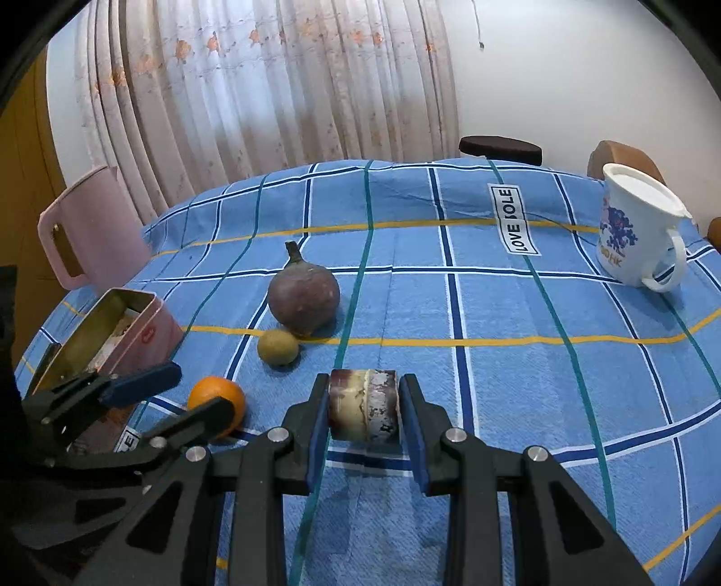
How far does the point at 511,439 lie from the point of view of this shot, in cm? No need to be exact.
about 11 cm
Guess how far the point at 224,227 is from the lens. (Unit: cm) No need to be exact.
about 35 cm
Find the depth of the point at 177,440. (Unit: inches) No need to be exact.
about 3 in
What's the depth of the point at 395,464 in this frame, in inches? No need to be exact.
about 5 in
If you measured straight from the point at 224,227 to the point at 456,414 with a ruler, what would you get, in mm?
about 374 mm
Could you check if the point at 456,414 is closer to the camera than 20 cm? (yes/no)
yes
